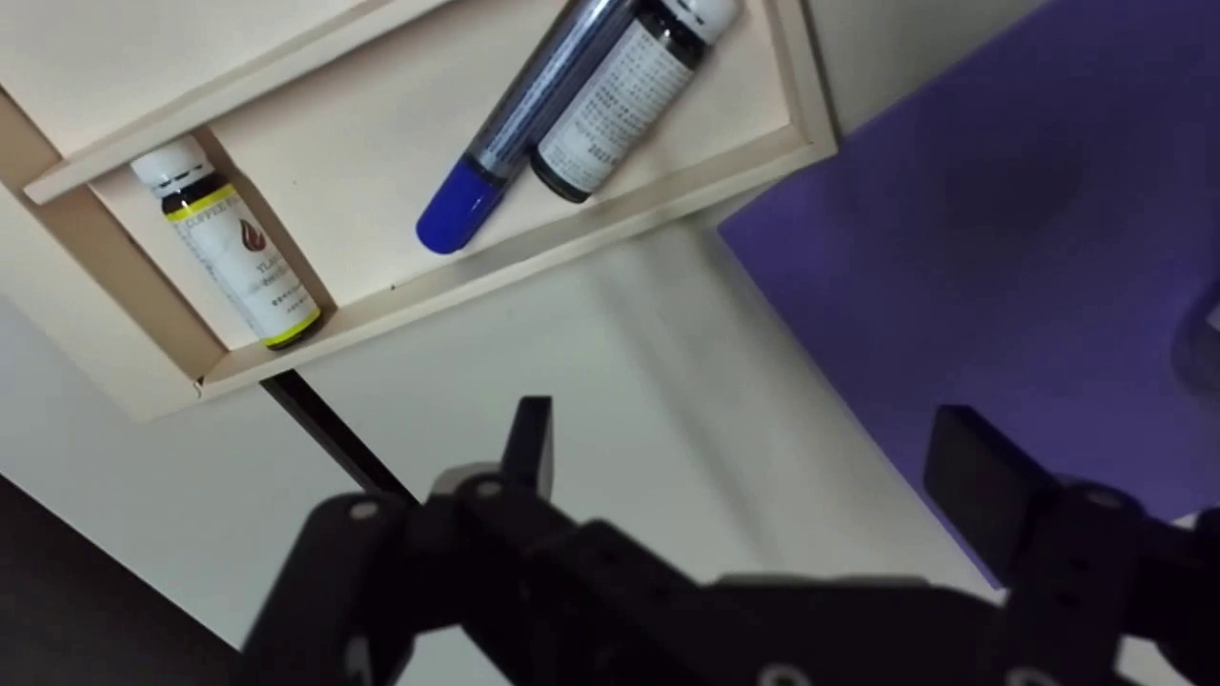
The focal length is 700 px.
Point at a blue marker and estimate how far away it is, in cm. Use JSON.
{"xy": [582, 36], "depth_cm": 21.5}
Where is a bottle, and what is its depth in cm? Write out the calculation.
Location: (205, 211)
Edges: (201, 262), (257, 222)
Size in pixels = sqrt((257 - 201)^2 + (262 - 222)^2) = 69 px
True size: about 2.3 cm
Depth = focal length * true size / size in pixels = 700 * 2.3 / 69 = 23.3 cm
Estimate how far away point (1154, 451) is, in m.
0.31
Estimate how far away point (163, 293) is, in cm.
27.3
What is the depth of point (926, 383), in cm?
29.3
